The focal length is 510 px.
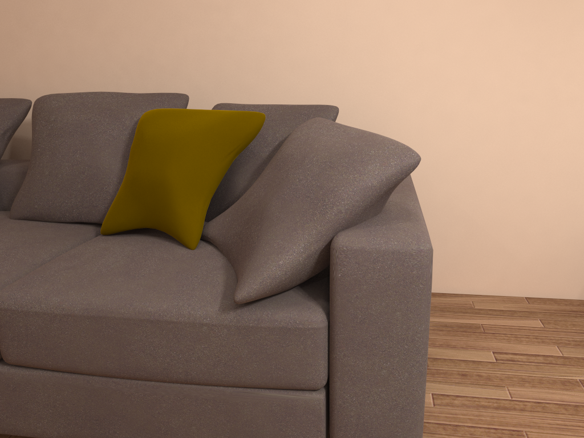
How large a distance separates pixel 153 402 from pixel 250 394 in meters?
0.30

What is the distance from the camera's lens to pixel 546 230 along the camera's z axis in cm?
260

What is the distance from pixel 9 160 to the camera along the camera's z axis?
2.70m

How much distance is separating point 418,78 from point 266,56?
777mm

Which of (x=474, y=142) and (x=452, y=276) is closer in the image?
(x=474, y=142)

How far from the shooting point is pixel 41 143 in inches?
88.4

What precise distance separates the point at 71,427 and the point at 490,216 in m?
2.12

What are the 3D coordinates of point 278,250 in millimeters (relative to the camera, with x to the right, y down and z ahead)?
(-36, 84, 1341)

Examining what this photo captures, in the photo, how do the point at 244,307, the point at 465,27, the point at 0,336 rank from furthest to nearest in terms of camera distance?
the point at 465,27, the point at 0,336, the point at 244,307

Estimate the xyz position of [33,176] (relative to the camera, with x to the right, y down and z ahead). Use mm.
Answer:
(-1142, -188, 2238)

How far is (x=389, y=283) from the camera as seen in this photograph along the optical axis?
4.23 feet

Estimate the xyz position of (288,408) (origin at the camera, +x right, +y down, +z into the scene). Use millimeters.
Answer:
(-11, 537, 1436)

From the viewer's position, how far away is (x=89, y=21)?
270cm

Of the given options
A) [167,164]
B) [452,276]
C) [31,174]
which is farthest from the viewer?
[452,276]

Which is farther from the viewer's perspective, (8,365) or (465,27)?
(465,27)

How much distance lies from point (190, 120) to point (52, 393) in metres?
1.05

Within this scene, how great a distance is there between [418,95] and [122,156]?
1448mm

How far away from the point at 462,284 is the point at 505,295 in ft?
0.75

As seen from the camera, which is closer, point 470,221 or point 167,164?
point 167,164

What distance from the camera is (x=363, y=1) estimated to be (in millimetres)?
2454

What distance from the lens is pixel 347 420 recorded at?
4.65ft

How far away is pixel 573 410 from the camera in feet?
5.89

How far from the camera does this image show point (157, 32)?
2659 mm
